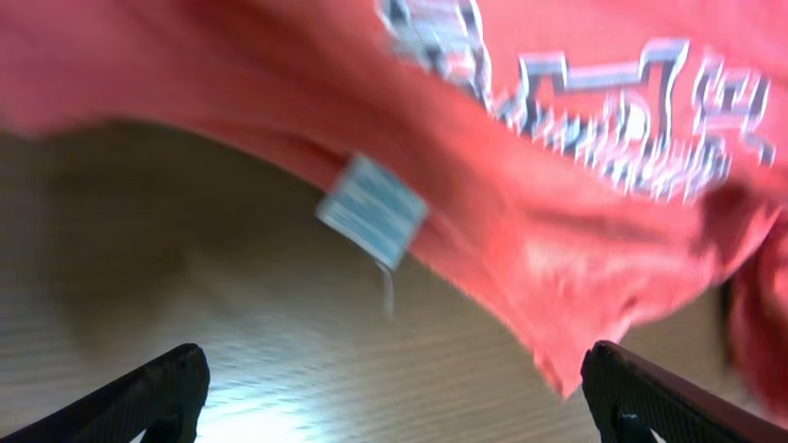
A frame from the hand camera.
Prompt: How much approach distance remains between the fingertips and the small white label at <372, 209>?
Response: 2.6in

